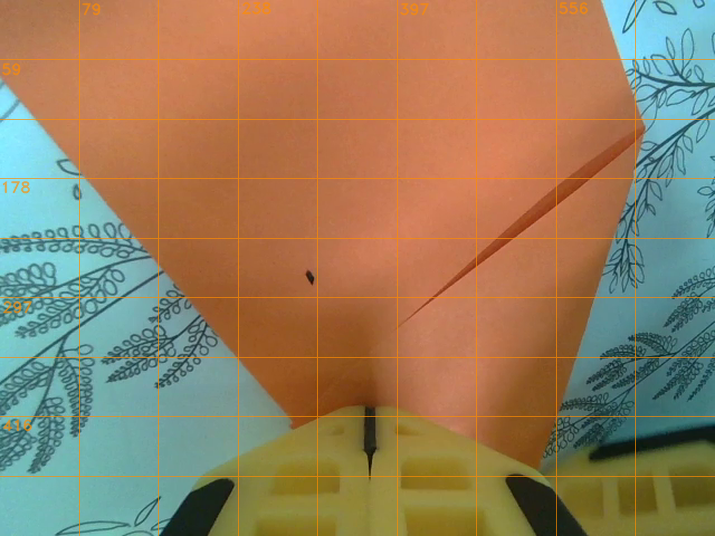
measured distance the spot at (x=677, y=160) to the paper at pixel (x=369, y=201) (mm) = 78
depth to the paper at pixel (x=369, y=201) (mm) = 82
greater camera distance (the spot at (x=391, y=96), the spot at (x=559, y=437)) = spot at (x=559, y=437)
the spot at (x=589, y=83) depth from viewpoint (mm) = 90
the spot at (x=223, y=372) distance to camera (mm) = 83
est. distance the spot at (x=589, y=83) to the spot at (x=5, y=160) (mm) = 107
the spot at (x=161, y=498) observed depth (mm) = 85
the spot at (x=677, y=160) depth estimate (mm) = 103
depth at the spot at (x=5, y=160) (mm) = 65
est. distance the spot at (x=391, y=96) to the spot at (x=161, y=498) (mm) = 89
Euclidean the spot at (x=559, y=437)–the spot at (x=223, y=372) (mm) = 87
